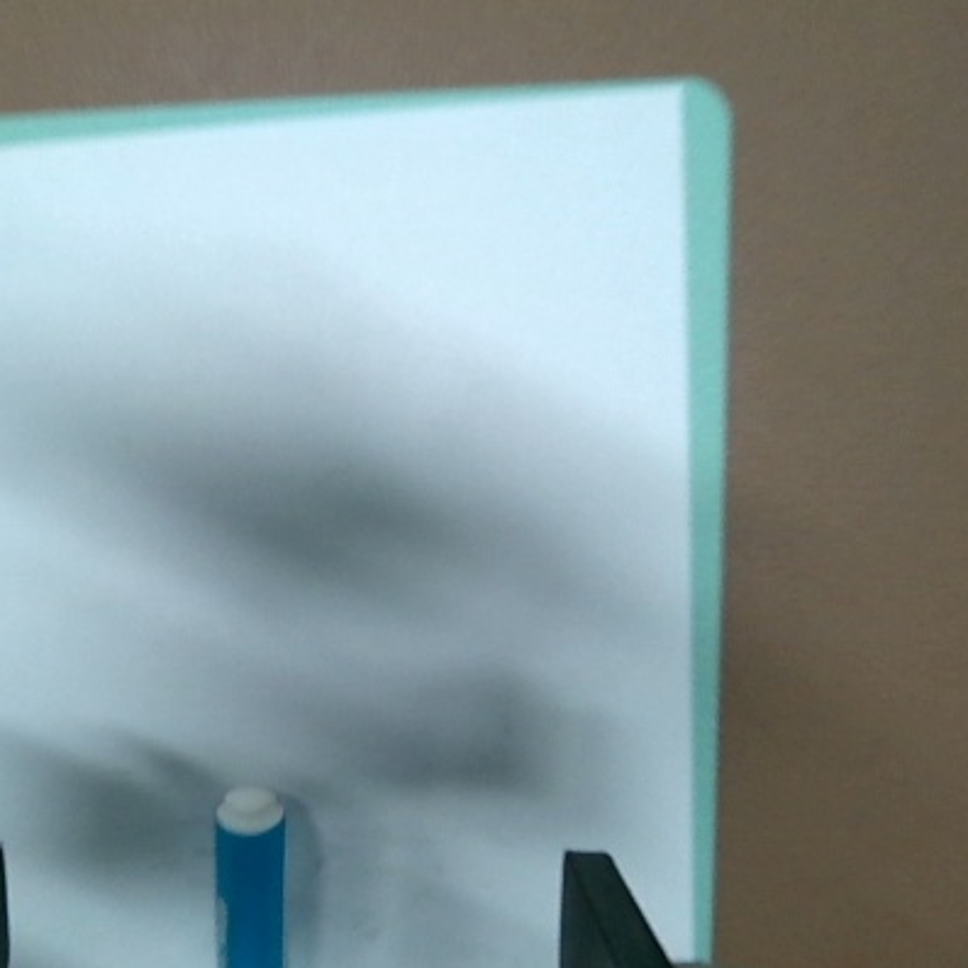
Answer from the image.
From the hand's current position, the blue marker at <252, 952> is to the left.
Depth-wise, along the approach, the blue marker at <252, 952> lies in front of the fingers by 4.9 centimeters.
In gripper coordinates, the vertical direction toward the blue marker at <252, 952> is down.
